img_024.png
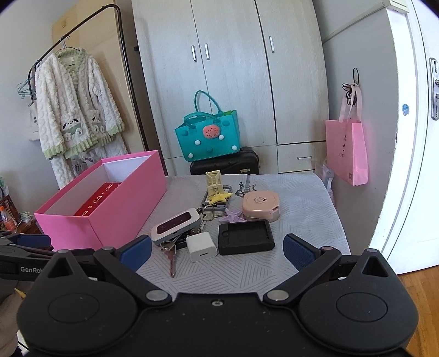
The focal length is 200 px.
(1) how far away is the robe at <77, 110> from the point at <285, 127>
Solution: 1.211 m.
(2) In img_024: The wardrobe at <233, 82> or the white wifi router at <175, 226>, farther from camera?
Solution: The wardrobe.
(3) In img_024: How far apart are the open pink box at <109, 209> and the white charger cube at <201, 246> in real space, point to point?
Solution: 0.166 m.
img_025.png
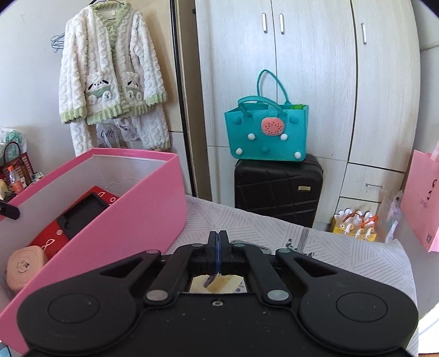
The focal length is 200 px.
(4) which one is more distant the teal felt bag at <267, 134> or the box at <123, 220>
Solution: The teal felt bag.
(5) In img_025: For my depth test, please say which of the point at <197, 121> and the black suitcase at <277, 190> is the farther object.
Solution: The point at <197, 121>.
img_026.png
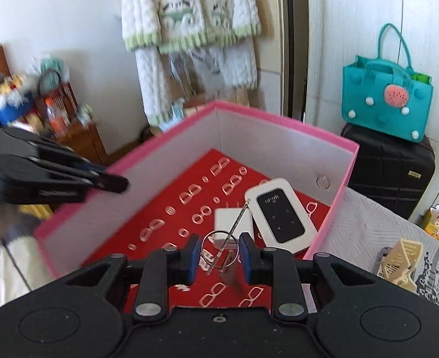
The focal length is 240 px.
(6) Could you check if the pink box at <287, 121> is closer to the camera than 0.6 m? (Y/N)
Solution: Y.
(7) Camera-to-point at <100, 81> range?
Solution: 1.209 m.
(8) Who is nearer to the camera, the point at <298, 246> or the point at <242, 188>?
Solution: The point at <298, 246>.
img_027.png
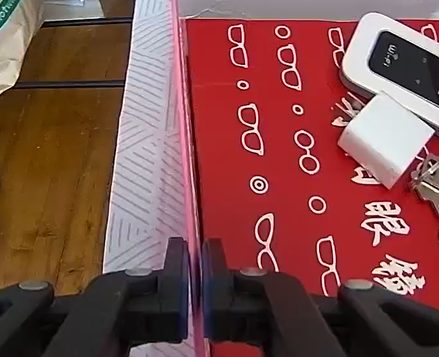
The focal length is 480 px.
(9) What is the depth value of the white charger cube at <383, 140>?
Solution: 0.257 m.
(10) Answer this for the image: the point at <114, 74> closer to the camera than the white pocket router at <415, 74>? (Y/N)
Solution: N.
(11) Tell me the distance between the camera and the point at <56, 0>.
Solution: 1.237 m.
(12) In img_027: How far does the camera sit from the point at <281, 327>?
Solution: 0.082 m.
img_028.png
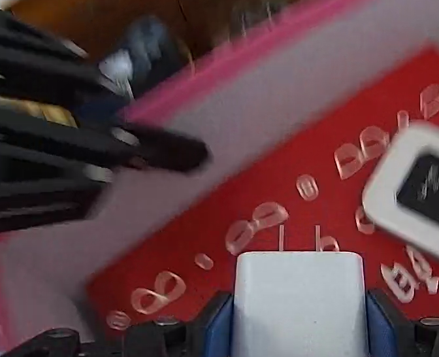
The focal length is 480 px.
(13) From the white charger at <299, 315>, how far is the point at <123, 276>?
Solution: 0.146 m.
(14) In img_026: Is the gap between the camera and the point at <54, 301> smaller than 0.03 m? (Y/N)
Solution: N.
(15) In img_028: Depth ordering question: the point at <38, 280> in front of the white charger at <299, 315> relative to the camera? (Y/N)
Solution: N.
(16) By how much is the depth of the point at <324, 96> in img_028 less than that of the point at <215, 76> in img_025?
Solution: 0.584 m.
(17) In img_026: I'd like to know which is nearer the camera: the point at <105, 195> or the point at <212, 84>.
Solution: The point at <105, 195>.
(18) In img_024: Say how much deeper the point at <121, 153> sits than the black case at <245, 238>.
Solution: 0.985 m.
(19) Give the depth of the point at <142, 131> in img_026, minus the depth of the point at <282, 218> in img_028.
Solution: 1.287 m.
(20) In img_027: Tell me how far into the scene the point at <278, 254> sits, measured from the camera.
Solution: 0.238 m.
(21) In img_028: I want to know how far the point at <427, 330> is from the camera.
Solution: 0.089 m.
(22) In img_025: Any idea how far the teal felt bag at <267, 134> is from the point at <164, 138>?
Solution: 0.716 m.
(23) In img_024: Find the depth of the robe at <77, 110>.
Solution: 0.887 m.
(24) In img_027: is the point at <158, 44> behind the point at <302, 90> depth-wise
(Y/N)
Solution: Y.
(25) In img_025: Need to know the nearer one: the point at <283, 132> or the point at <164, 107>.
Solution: The point at <283, 132>.
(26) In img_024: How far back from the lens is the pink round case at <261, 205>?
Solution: 0.372 m.
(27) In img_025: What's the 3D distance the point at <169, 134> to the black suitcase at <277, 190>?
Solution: 0.785 m.
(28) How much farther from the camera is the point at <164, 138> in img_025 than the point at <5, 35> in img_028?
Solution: 1.015 m.
